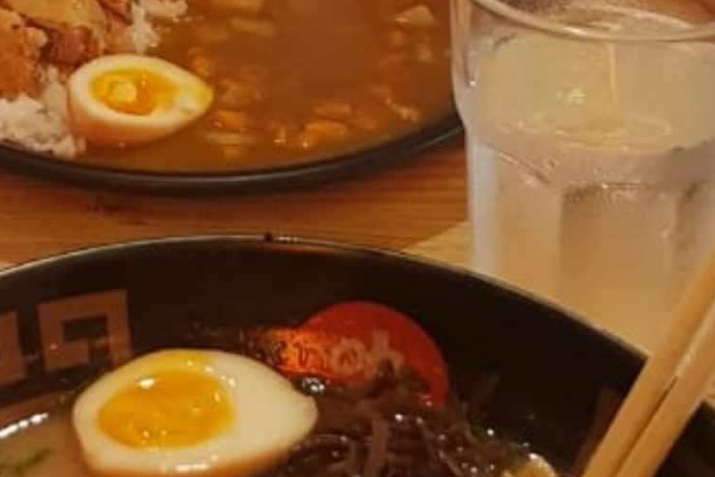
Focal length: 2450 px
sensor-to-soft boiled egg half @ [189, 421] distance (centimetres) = 62.4
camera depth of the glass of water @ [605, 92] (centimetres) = 66.8
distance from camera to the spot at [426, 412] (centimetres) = 62.0
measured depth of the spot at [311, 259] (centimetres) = 62.5
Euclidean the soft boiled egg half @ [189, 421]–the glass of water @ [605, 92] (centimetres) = 15.0
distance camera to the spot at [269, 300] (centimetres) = 63.4
